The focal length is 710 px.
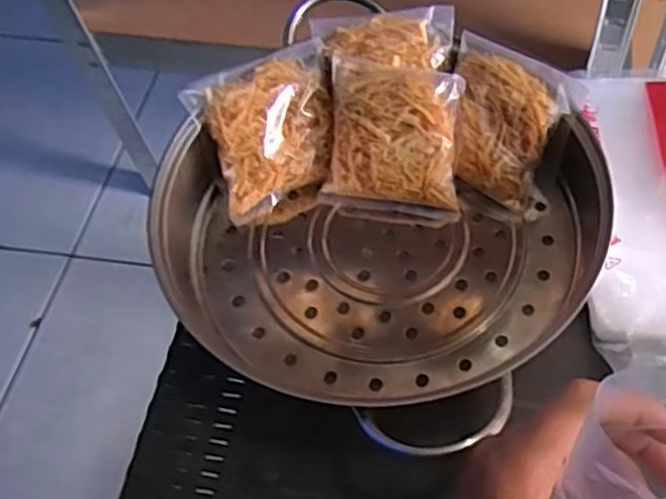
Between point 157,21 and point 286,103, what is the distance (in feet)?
1.343

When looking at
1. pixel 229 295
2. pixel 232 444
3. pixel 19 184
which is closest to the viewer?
pixel 232 444

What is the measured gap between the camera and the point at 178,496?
0.397m

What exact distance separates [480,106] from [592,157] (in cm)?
8.1

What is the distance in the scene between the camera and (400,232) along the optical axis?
1.535 ft

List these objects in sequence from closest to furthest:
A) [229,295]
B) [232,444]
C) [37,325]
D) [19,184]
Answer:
[232,444] → [229,295] → [37,325] → [19,184]

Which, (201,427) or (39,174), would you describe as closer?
(201,427)

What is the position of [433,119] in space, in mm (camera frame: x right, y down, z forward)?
(64, -82, 446)

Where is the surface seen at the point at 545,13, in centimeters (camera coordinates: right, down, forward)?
(23.2, -25.8, 76.0)

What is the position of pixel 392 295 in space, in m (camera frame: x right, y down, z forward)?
(0.038, 0.029, 0.444)

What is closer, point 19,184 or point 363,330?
point 363,330

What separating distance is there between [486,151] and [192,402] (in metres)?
0.237

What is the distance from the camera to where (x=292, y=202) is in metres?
0.502

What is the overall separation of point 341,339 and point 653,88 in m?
0.283

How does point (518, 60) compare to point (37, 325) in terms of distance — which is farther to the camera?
point (37, 325)

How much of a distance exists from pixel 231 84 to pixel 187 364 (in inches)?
6.95

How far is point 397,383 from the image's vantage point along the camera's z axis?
0.415 metres

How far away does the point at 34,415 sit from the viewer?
92.8 cm

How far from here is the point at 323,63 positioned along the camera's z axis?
479 millimetres

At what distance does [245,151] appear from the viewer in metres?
0.471

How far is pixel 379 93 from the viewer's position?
45.3 cm

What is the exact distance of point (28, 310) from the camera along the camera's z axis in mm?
1012
